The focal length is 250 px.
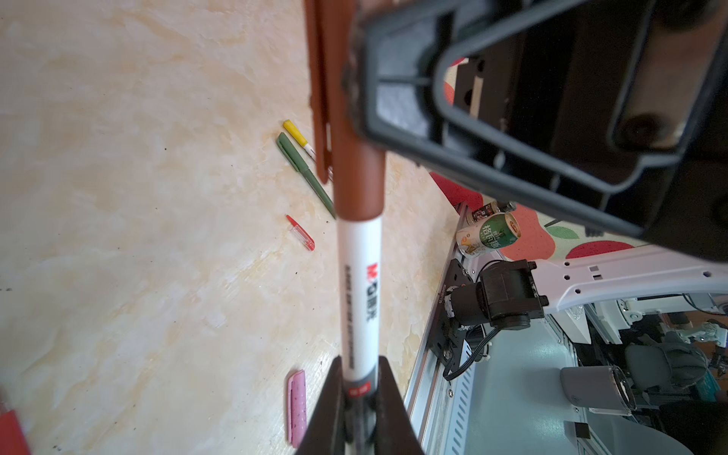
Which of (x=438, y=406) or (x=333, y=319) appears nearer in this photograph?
(x=333, y=319)

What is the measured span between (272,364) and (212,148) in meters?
0.232

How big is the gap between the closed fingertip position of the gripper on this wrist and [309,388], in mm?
210

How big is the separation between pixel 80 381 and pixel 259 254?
152 millimetres

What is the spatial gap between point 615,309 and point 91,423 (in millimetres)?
1476

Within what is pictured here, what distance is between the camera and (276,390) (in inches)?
9.69

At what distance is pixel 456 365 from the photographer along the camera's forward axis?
0.409 m

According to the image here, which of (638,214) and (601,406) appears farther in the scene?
(601,406)

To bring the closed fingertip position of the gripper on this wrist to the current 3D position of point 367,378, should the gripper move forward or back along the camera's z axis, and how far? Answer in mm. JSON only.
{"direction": "back", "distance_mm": 23}

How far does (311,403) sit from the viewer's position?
261 mm

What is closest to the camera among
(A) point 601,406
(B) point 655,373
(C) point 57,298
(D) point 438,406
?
(C) point 57,298

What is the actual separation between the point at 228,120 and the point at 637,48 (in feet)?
1.183

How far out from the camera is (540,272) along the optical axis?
351 mm

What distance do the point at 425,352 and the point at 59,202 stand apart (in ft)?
1.433

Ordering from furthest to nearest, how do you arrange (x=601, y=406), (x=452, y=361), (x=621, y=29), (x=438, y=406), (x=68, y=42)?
(x=601, y=406) → (x=452, y=361) → (x=438, y=406) → (x=68, y=42) → (x=621, y=29)

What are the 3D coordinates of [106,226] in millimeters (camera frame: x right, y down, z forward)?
(-210, 4, 212)

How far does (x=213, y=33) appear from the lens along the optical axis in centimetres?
36.0

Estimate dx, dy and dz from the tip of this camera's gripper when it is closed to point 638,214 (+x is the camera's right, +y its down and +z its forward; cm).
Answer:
(6.8, -5.3, -3.3)

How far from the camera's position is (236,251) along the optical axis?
0.886ft

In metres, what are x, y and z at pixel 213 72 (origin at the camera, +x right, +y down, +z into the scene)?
(-0.191, -0.184, 0.335)

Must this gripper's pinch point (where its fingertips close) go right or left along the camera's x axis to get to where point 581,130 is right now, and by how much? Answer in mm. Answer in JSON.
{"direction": "right", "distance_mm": 56}

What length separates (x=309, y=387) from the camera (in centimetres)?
26.6

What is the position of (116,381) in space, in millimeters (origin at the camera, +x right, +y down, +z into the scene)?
(-176, 108, 185)

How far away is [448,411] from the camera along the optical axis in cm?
37.1

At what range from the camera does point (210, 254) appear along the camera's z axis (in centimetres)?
25.4

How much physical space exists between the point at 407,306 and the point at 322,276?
0.158 meters

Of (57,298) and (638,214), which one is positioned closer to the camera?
(638,214)
